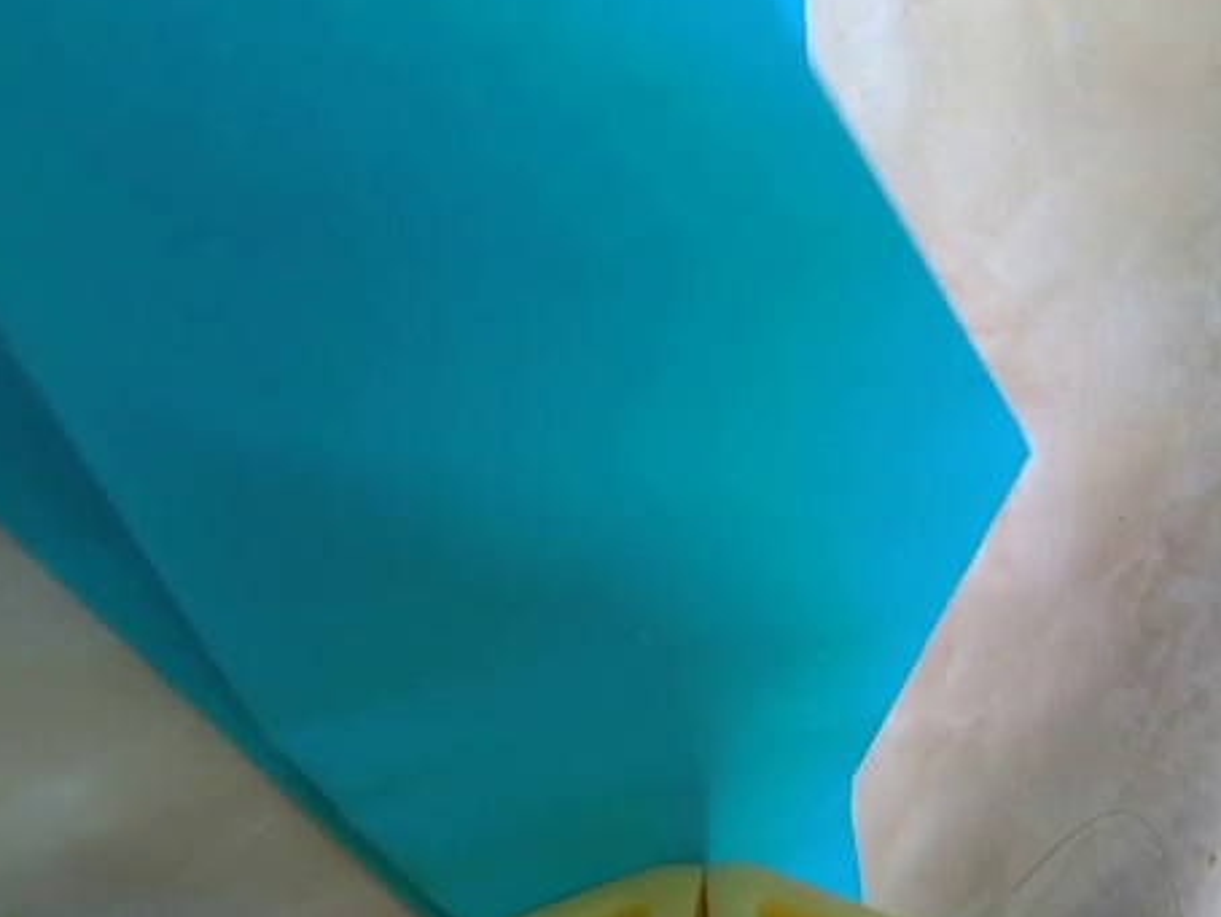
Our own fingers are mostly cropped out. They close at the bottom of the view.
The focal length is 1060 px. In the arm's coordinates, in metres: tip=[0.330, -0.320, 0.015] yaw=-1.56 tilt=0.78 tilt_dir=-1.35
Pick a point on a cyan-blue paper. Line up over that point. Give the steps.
Cyan-blue paper: pixel (431, 248)
Going straight down, the gripper lands at: (696, 908)
Gap right in the picture ≈ -0.021 m
Gap up in the picture ≈ 0.057 m
Picture right, in the arm's axes = (cos(yaw), sin(yaw)) = (cos(-1.56), sin(-1.56)) = (0.011, -1.000)
Picture up, in the arm's axes = (-sin(yaw), cos(yaw)) = (1.000, 0.011)
Move = gap right × picture right + gap up × picture up = -0.021 × (0.011, -1.000) + 0.057 × (1.000, 0.011) = (0.057, 0.022) m
New position = tip + move = (0.330, -0.320) + (0.057, 0.022) = (0.387, -0.298) m
Distance to move = √(0.057² + 0.022²) = 0.061 m
Lined up before moving (within 0.02 m)? 0.061 ≥ 0.02, so no
